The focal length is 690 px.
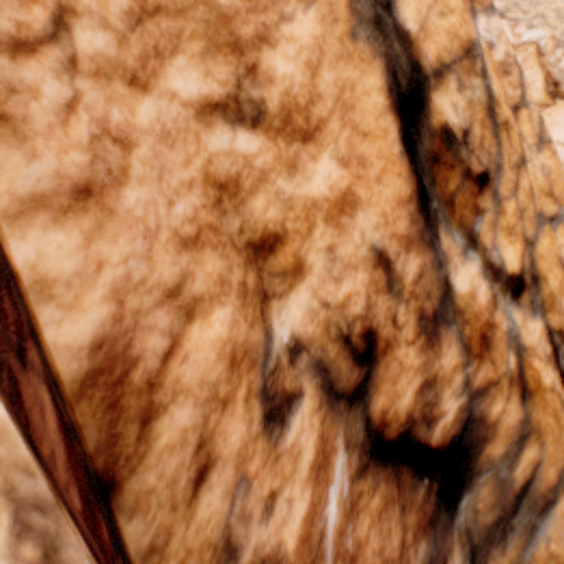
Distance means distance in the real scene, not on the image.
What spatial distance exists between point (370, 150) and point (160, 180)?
2.89 meters

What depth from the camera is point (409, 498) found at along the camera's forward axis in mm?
7947

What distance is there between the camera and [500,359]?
9106 mm

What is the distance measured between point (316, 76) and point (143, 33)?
2080 mm

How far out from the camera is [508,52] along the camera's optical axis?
10153mm

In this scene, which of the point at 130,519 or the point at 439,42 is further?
the point at 439,42

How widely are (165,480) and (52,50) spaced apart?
293cm

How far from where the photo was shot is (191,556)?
5.24m

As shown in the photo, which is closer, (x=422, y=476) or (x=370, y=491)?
(x=370, y=491)

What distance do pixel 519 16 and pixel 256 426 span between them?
98.9ft

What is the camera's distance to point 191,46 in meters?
5.32

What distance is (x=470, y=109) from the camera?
28.8ft

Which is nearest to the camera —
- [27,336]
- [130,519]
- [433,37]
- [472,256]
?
[27,336]

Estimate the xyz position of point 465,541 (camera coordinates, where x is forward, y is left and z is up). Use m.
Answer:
(9.17, -2.23, -3.00)

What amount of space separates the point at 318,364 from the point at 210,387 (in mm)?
1452

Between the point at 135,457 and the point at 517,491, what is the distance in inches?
252

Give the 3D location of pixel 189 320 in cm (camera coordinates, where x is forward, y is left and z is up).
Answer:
(516, 67, -23)

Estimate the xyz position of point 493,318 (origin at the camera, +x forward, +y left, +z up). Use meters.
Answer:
(9.05, -2.70, -0.39)

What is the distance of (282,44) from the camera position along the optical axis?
6098 millimetres

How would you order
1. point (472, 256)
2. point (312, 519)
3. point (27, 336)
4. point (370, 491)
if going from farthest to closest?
point (472, 256) > point (370, 491) > point (312, 519) > point (27, 336)

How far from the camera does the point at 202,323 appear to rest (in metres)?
5.27

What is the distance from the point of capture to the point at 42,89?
13.4 ft

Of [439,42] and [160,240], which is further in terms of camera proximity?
[439,42]
